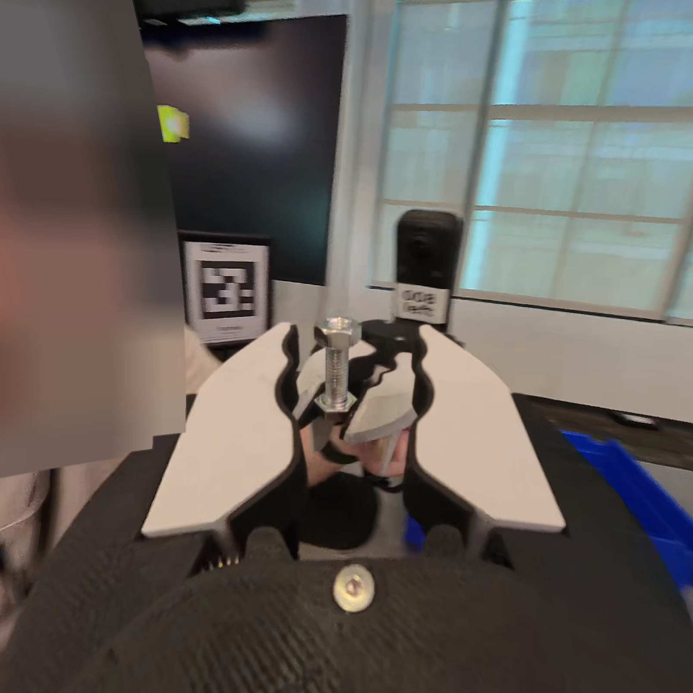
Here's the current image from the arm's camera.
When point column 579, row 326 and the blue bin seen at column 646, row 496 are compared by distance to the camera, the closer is the blue bin seen at column 646, row 496.
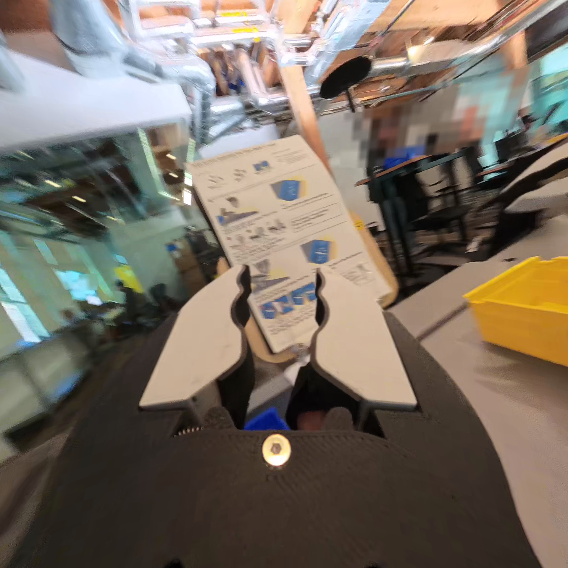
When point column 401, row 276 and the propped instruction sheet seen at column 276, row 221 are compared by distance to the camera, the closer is the propped instruction sheet seen at column 276, row 221.
